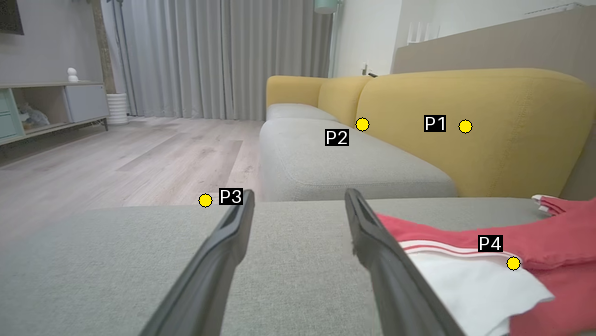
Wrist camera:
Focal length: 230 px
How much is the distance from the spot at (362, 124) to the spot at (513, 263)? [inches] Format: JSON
{"value_in": 54.6}
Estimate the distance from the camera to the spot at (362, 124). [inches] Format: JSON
{"value_in": 59.7}
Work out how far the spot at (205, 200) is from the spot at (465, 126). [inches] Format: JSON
{"value_in": 44.4}
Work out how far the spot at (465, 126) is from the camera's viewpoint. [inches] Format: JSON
{"value_in": 28.2}
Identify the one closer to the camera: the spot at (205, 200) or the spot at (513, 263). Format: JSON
{"value": "spot at (513, 263)"}
